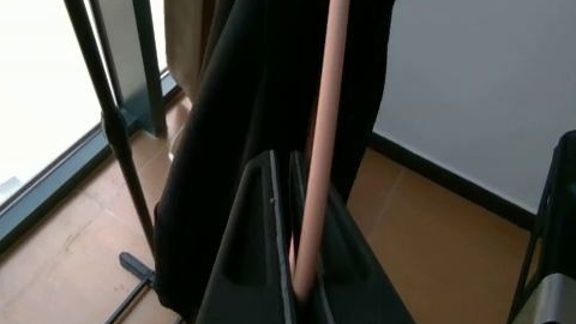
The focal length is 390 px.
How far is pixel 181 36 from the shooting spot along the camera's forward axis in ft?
4.50

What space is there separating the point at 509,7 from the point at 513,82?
0.749 feet

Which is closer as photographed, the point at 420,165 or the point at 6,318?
the point at 6,318

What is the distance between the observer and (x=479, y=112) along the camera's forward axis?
1.35 m

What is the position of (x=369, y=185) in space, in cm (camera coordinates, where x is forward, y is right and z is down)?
(156.6, 31.4, 9.3)

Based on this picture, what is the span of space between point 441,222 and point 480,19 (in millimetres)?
726

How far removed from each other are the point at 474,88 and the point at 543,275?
40.49 inches

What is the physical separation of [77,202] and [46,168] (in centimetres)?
16.7

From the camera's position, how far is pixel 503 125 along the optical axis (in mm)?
1333

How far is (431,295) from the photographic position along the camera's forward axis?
52.67 inches

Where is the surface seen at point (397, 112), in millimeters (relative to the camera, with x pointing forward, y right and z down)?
(1515, 406, -185)

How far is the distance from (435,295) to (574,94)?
0.73 metres

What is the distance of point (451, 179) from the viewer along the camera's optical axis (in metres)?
1.57

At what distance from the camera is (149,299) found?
3.825ft

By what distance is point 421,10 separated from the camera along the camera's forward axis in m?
1.21

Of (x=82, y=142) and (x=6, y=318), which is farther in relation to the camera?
(x=82, y=142)

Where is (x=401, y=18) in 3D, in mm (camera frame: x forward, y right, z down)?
(1257, 345, -440)

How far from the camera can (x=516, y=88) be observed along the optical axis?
122.9 centimetres

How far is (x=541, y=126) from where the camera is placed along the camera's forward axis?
1271 mm

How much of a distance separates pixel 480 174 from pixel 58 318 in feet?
5.00
